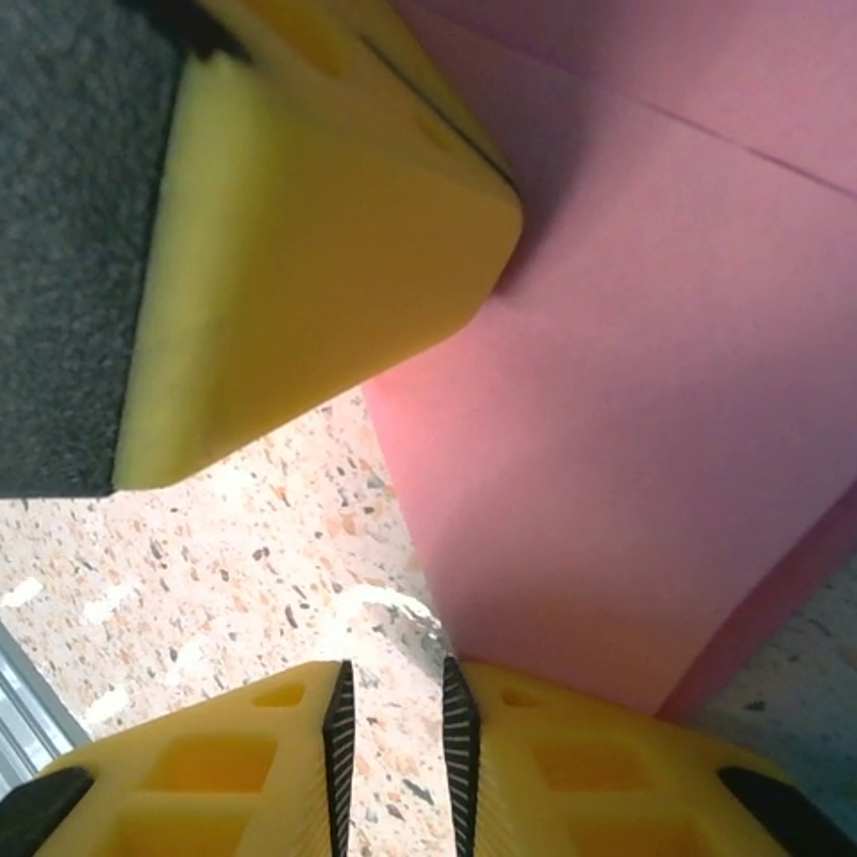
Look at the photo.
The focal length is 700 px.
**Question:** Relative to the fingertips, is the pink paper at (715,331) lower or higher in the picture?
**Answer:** higher

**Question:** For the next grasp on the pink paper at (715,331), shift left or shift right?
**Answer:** right

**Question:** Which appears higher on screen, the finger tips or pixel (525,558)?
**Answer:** pixel (525,558)

